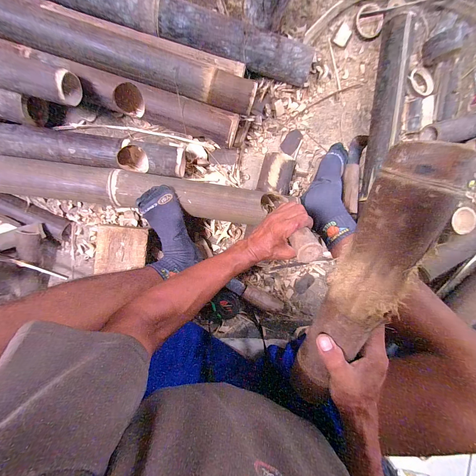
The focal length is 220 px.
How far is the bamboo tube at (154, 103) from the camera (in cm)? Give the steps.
Edges: (68, 68), (238, 125)
Physical span ≈ 39.9 cm
Span in the image = sqrt((238 - 68)^2 + (125 - 68)^2) = 179 px
Distance from the camera = focal length * physical span / span in the image = 220 * 39.9 / 179 = 49.0 cm
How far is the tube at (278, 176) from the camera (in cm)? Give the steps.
Edges: (281, 152), (272, 192)
Physical span ≈ 10.5 cm
Span in the image = sqrt((281 - 272)^2 + (192 - 152)^2) = 41 px
Distance from the camera = focal length * physical span / span in the image = 220 * 10.5 / 41 = 56.3 cm
